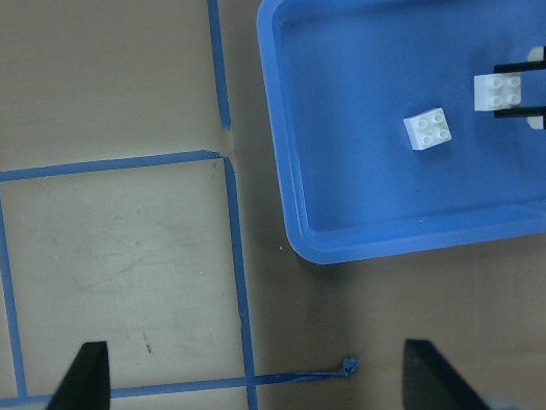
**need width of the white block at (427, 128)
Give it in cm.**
3.6

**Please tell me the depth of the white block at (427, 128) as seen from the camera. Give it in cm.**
45.8

